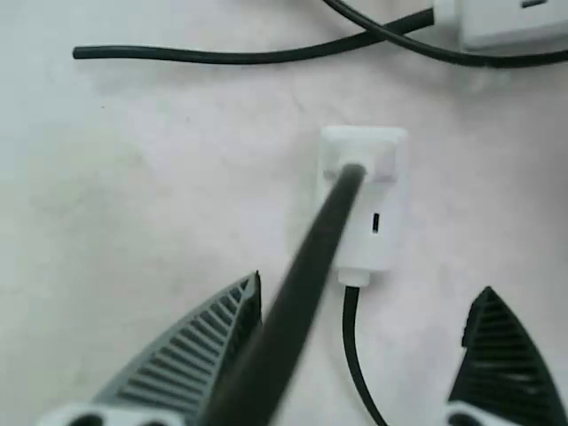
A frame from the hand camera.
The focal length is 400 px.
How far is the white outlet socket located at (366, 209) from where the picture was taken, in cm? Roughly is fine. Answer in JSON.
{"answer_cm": 15}
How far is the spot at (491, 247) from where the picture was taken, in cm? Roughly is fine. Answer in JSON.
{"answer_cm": 15}
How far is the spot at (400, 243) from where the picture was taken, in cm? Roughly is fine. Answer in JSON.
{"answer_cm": 15}
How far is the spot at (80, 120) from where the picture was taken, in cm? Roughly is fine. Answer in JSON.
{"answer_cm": 17}
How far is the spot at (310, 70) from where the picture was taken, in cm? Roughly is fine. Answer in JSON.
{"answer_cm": 15}
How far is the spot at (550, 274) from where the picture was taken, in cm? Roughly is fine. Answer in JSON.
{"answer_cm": 14}
